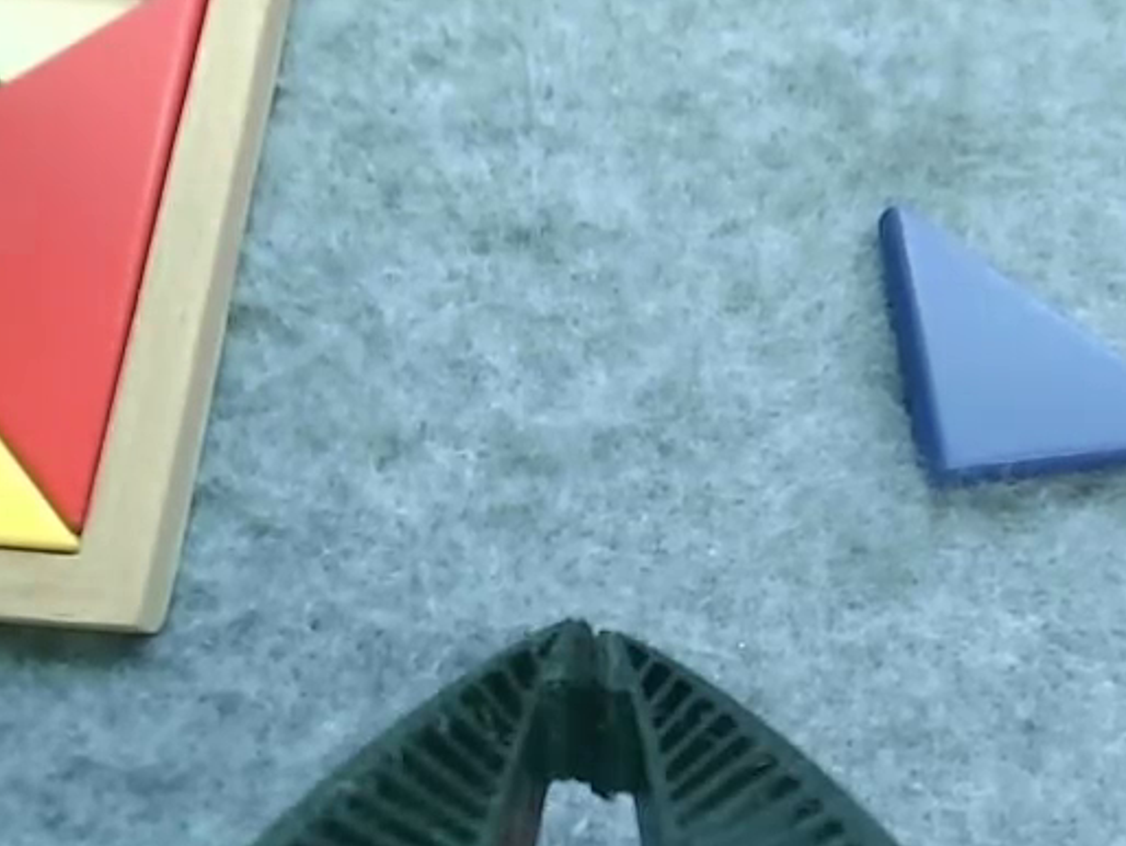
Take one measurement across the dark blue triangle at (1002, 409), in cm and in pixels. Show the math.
Physical size: about 3.3 cm
Edge pixels: (952, 484), (1063, 319)
Size in the image = sqrt((1063 - 952)^2 + (484 - 319)^2) = 199 px
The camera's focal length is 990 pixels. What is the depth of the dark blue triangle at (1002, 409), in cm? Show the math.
Distance = focal length * physical size / size in the image = 990 * 3.3 / 199 = 16.4 cm
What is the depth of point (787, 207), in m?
0.169
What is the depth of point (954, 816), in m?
0.144
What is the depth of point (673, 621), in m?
0.149
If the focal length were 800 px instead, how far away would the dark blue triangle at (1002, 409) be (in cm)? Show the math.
Distance = focal length * physical size / size in the image = 800 * 3.3 / 199 = 13.3 cm
